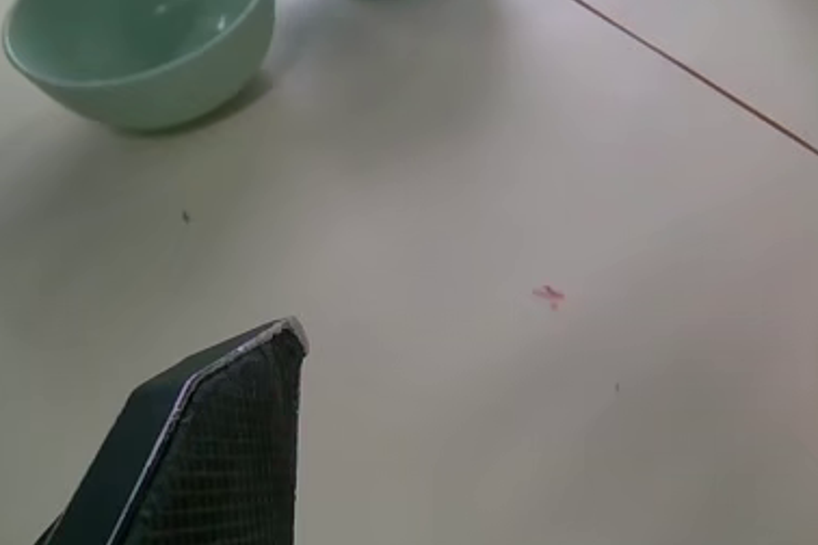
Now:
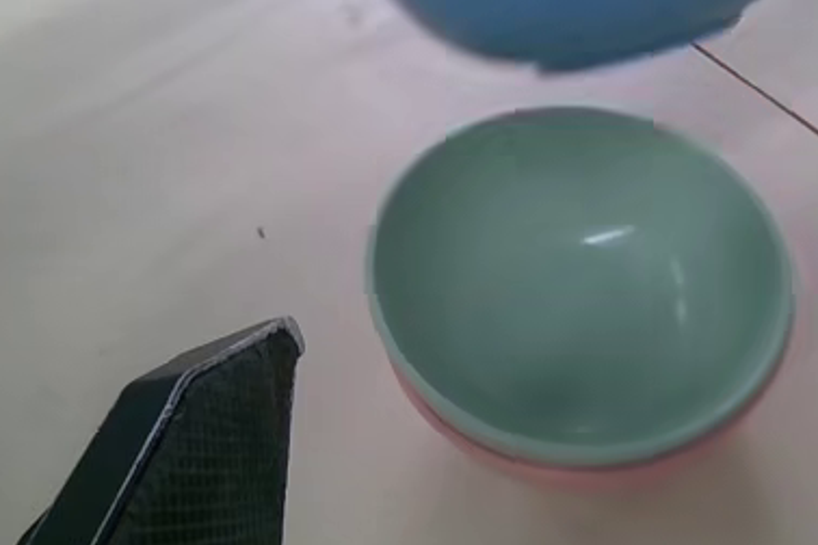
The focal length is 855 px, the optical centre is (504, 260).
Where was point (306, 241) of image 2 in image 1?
[229, 222]
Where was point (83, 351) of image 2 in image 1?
[19, 344]
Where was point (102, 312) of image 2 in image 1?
[35, 305]
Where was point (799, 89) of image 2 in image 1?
[692, 45]
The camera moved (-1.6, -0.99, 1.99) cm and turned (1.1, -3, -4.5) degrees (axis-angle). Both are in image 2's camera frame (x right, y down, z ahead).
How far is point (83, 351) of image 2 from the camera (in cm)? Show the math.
In image 1: (19, 344)
Lens distortion: small
Corrected for the turn = (19, 344) rotated by (-1.1, 3, 4.5) degrees = (70, 322)
Disparity in y = 322 - 351 = -29 px
Pixels from centre = 322 - 260 = 62 px
Depth = (focal length * move down - pixels from centre * move ahead) / disparity = (855 * (-0.99) - 62 * 1.99) / (-29) = (-846.45 - 123.38) / (-29) = -969.83 / (-29) = 33.4 cm
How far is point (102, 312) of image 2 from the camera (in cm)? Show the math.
In image 1: (35, 305)
Lens distortion: small
Corrected for the turn = (35, 305) rotated by (-1.1, 3, 4.5) degrees = (89, 286)
Disparity in y = 286 - 312 = -26 px
Pixels from centre = 286 - 260 = 26 px
Depth = (focal length * move down - pixels from centre * move ahead) / disparity = (855 * (-0.99) - 26 * 1.99) / (-26) = (-846.45 - 51.74) / (-26) = -898.19 / (-26) = 34.5 cm
